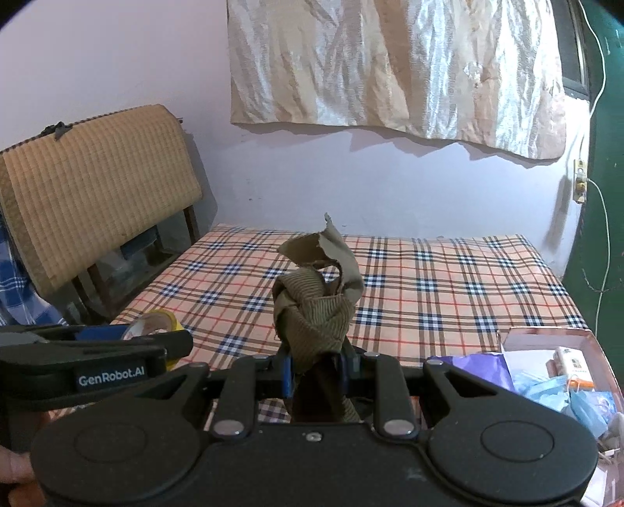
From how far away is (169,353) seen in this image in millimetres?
156

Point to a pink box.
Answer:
(597,351)

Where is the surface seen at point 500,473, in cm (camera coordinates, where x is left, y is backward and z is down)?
(-3.4, -3.5, 3.7)

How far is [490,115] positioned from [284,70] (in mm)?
735

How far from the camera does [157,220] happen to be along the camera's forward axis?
0.92m

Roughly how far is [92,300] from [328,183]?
3.889 feet

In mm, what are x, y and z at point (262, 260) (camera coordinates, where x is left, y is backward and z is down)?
(111, -620, -29)

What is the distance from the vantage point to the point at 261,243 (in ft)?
2.28

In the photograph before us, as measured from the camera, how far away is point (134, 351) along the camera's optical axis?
117mm

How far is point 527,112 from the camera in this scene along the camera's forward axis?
69.5 cm

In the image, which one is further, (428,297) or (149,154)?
(149,154)

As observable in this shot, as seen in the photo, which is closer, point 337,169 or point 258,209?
point 337,169

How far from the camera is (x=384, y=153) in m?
0.97

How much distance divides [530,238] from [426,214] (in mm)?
470

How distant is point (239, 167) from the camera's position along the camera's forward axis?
115.0 cm

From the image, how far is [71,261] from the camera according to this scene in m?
0.64

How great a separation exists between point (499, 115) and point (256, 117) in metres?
0.88
